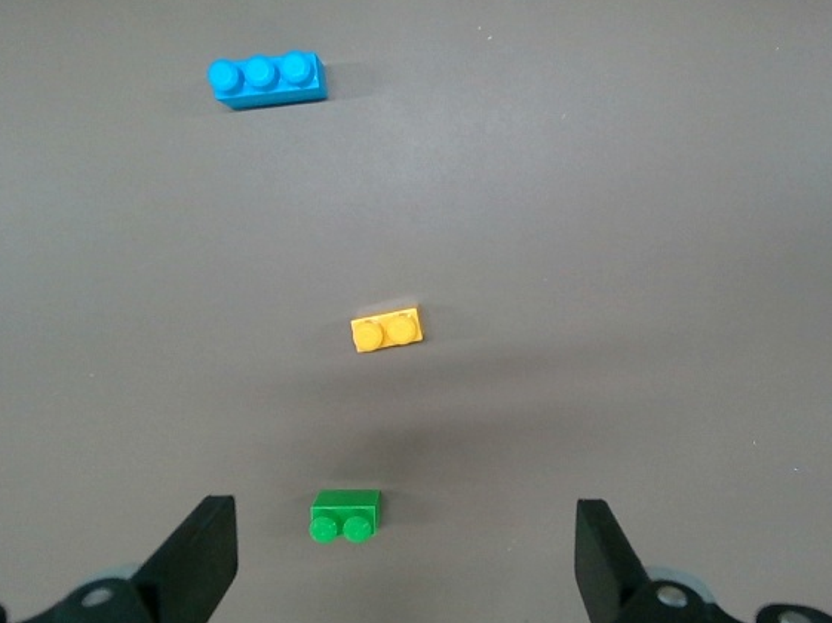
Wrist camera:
| the yellow block offset from gripper (L/R) | 3.5cm left |
| lateral move to align with the green two-stud brick @ (349,513) | 8.4cm left |
| TCP delta to the blue three-stud brick @ (260,80) | 15.2cm left, 21.8cm up and 35.6cm forward |
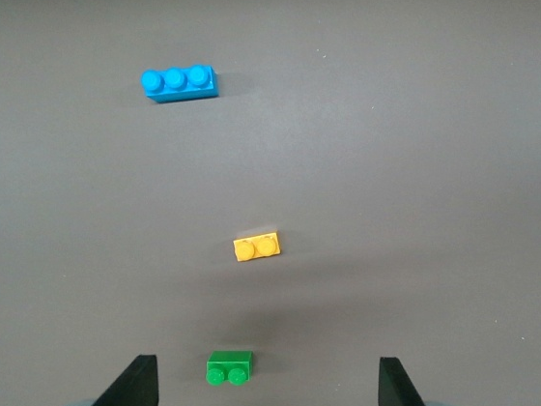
| the yellow block offset from gripper (L/R) | 3.5cm left |
| lateral move to align with the blue three-stud brick @ (173,84) | 15.2cm left |
| TCP delta to the green two-stud brick @ (231,366) | 8.4cm left, 18.6cm down and 38.0cm forward |
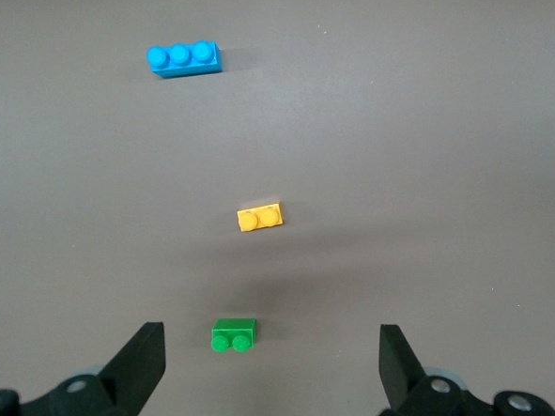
| the blue three-stud brick @ (198,58) offset from gripper (L/R) | 12.7cm left |
| lateral move to align with the green two-stud brick @ (236,333) | 8.4cm left |
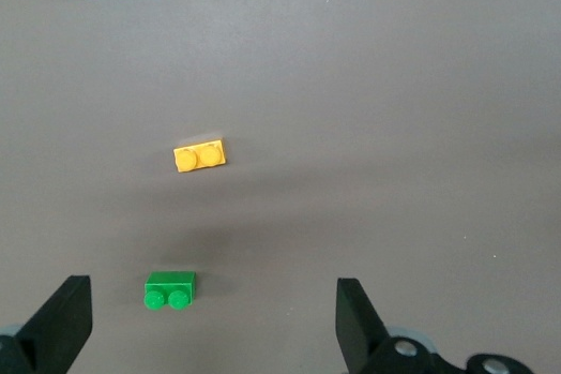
| the green two-stud brick offset from gripper (L/R) | 8.4cm left |
| lateral move to align with the yellow block | 3.5cm left |
